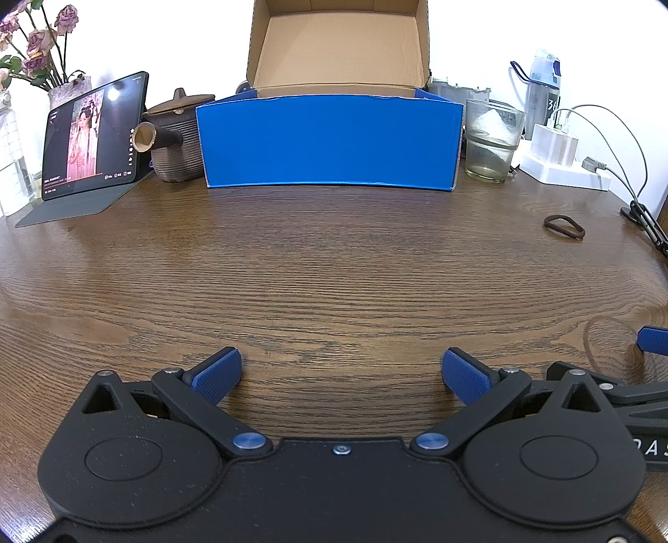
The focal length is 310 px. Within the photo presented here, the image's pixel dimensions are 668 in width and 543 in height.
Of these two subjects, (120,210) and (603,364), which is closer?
(603,364)

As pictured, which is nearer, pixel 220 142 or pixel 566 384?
pixel 566 384

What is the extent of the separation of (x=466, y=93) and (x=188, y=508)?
58.2 centimetres

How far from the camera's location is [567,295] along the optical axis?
0.195m

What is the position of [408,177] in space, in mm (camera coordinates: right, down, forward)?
(69, -107, 325)

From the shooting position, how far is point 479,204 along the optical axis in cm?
30.9

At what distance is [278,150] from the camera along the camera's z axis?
0.310 metres

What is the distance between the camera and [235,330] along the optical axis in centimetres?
17.1

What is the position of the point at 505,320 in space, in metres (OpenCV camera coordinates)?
(0.101, 0.028, 0.177)

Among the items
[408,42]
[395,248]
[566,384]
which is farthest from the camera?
[408,42]

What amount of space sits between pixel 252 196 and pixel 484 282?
0.795ft

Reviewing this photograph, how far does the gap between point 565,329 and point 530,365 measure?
0.165 ft

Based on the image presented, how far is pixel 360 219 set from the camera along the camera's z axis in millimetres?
274

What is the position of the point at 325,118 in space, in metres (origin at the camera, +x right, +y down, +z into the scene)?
(-0.019, -0.158, 0.287)

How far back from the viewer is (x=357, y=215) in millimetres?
280

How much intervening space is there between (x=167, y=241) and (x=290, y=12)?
514 millimetres

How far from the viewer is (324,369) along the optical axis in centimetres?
15.2

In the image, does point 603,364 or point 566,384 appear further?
point 603,364

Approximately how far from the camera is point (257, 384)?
0.143 meters

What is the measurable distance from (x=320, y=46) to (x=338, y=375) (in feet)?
1.747

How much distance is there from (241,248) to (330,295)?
9.1 cm

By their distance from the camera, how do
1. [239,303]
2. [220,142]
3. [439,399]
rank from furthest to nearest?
[220,142], [239,303], [439,399]

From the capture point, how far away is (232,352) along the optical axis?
13.5 centimetres
